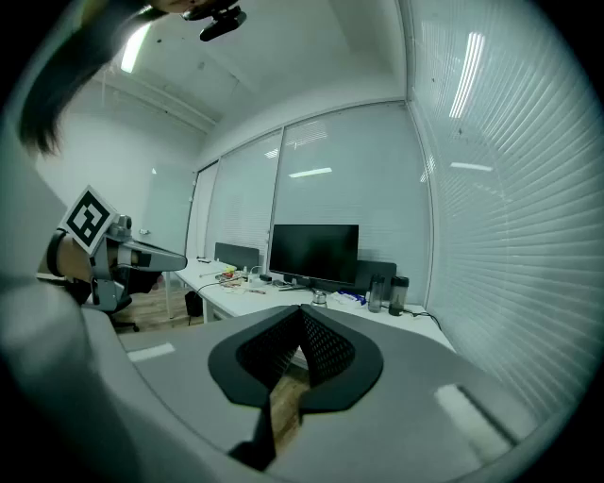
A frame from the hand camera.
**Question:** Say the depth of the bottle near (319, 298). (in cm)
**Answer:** 51 cm

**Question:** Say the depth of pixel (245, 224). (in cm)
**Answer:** 146 cm

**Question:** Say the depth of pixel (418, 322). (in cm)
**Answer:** 49 cm

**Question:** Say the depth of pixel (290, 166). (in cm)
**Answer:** 126 cm

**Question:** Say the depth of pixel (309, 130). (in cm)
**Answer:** 121 cm

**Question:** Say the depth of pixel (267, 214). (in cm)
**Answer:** 133 cm

